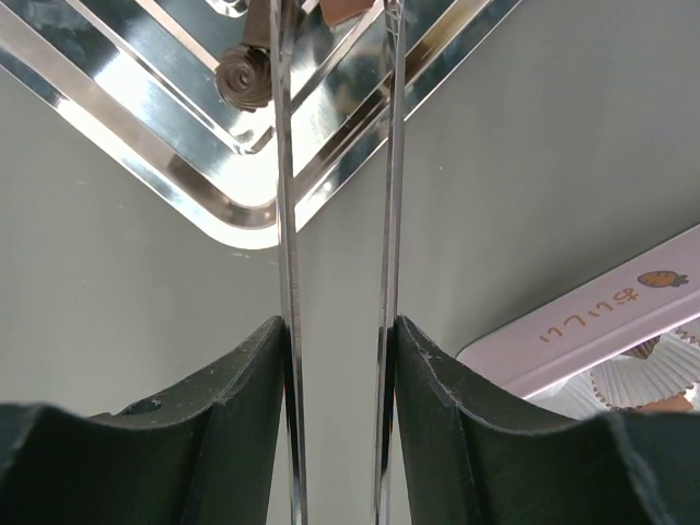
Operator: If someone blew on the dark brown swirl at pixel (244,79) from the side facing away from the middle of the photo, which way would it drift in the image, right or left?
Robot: right
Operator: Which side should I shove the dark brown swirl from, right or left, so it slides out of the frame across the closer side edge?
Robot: right
